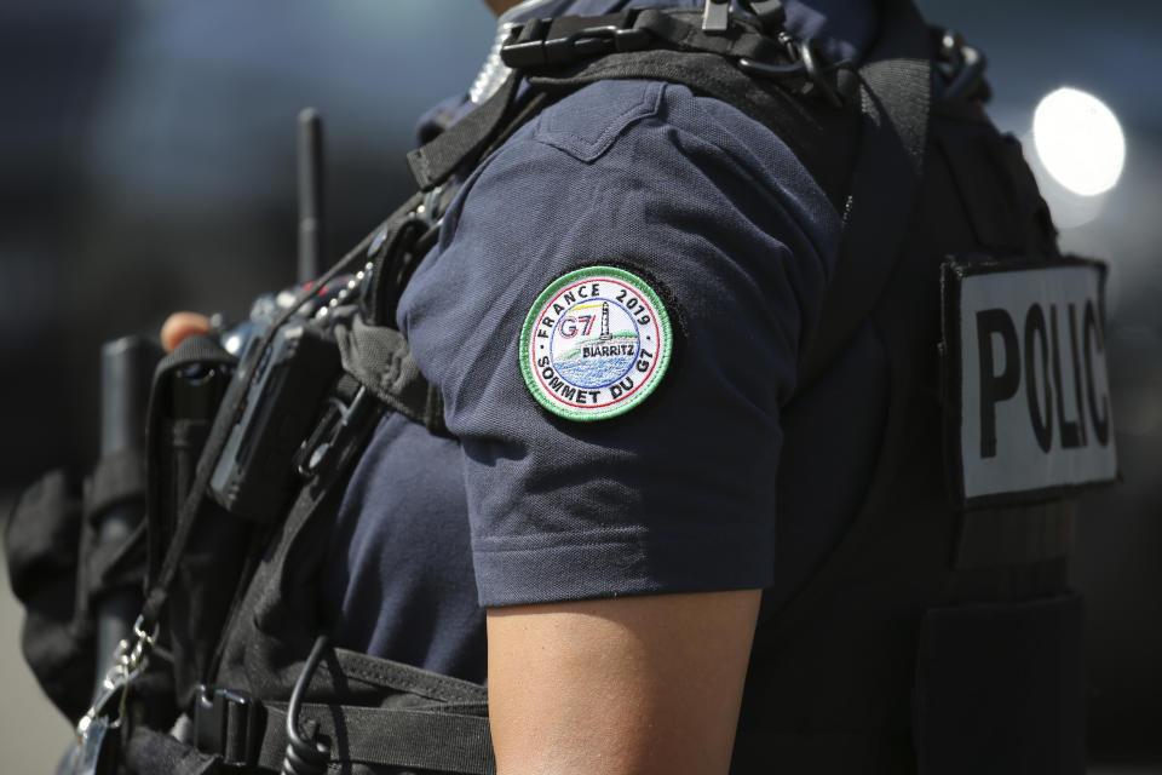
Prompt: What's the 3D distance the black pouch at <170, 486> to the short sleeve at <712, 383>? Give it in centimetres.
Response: 43.6 cm

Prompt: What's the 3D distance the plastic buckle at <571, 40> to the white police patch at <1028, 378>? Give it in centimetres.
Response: 29.6 cm

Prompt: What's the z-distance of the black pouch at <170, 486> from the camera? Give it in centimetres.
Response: 118.7 cm

